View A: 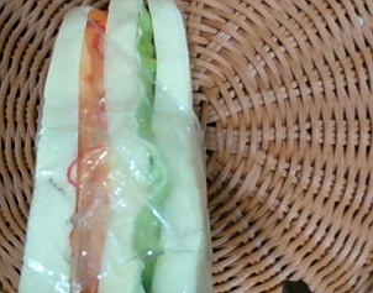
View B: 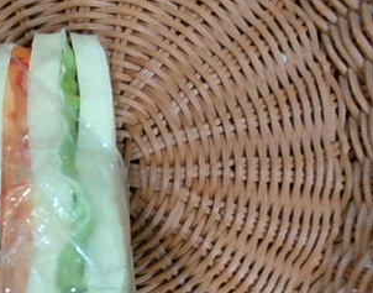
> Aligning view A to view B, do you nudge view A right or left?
Left
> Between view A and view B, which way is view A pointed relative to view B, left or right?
Left
